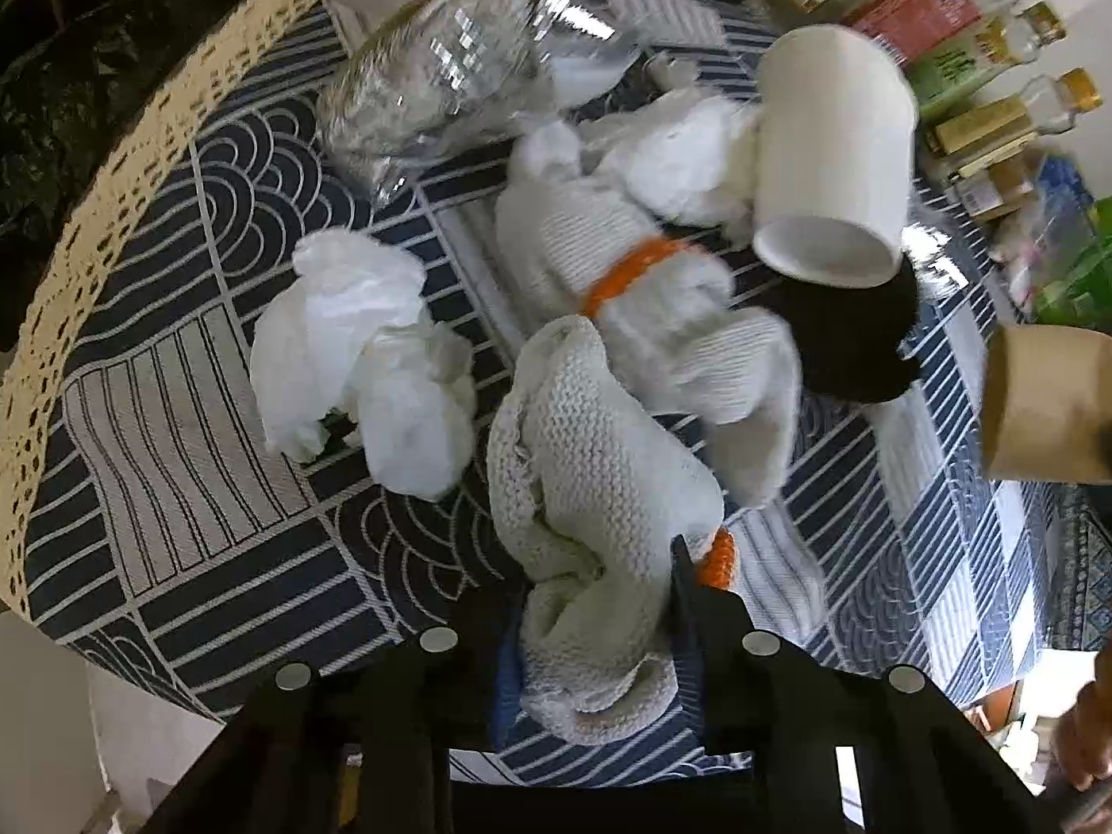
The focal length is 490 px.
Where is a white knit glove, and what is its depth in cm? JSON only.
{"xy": [594, 470], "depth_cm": 10.1}
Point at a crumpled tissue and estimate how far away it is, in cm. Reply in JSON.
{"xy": [364, 359], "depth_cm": 9.4}
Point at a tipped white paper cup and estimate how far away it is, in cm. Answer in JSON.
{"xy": [833, 152], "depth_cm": 12.5}
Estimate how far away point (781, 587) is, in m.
0.185
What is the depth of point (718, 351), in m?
0.117
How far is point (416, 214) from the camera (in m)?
0.144
